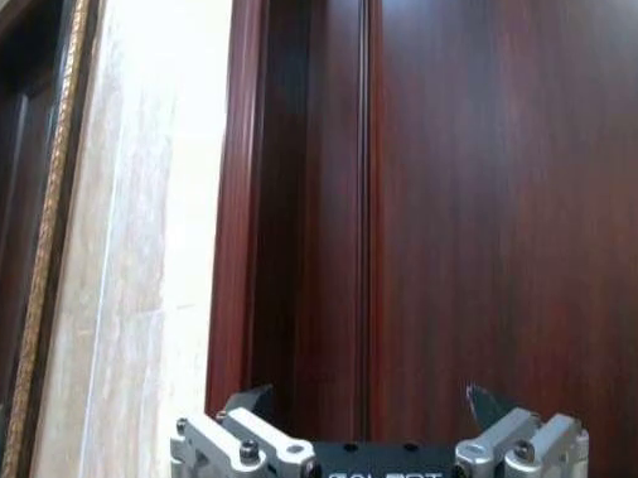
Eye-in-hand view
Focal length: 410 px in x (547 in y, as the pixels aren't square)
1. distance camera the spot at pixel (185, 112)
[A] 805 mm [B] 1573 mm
[A] 805 mm
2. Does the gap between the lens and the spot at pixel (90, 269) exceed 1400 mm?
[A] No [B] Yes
[A] No
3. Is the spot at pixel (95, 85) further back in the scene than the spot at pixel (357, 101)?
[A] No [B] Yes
[B] Yes
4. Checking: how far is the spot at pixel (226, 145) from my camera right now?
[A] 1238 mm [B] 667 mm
[B] 667 mm
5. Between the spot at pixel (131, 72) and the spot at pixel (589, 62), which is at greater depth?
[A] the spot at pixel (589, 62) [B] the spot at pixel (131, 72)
[B] the spot at pixel (131, 72)
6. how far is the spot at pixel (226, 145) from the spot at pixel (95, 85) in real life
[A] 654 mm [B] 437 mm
[B] 437 mm
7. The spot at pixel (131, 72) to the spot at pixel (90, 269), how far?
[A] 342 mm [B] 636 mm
[A] 342 mm
